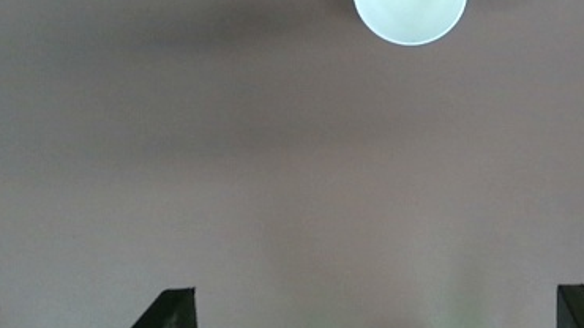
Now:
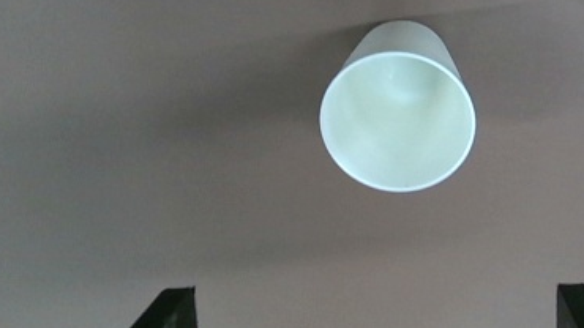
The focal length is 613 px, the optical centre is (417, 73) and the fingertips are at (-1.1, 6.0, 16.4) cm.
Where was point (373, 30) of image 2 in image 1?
out of view
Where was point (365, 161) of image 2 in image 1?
[382, 24]
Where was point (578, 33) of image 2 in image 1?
out of view
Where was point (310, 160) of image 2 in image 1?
[332, 37]
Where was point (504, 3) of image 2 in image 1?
out of view
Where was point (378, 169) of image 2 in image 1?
[391, 30]
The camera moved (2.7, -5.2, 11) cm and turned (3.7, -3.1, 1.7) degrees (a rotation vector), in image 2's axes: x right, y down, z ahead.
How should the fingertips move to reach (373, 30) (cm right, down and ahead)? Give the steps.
Same point in image 1: out of view, so can't triangulate
Estimated depth ≈ 35.7 cm
Right of the camera = (x - centre x) * depth / focal length = (373 - 417) * 35.7 / 613 = -2.6 cm
Down from the camera = (y - centre y) * depth / focal length = (30 - 73) * 35.7 / 613 = -2.5 cm
Offset = (right, down, depth) - fingertips = (-2.6, -2.5, 35.7) - (-1.1, 6.0, 16.4) = (-1.5, -8.5, 19.3) cm
Would closing now pinch that exact spot? no
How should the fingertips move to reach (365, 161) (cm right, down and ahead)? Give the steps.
Same point in image 1: (382, 24)
Lens distortion: small
Without the rotation = (382, 24) rotated by (-3.7, 3.1, -1.7) degrees = (414, 64)
Disparity in y = 64 - 161 = -97 px
Pixels from centre = 64 - 73 = -9 px
Depth = (focal length * move down - pixels from centre * move ahead) / disparity = (613 * (-5.2) - (-9) * 11) / (-97) = (-3187.6 - (-99)) / (-97) = -3088.6 / (-97) = 31.8 cm
Right of the camera = (x - centre x) * depth / focal length = (365 - 417) * 31.8 / 613 = -2.7 cm
Down from the camera = (y - centre y) * depth / focal length = (161 - 73) * 31.8 / 613 = 4.6 cm
Offset = (right, down, depth) - fingertips = (-2.7, 4.6, 31.8) - (-1.1, 6.0, 16.4) = (-1.6, -1.4, 15.4) cm
Would closing now pinch that exact spot? no
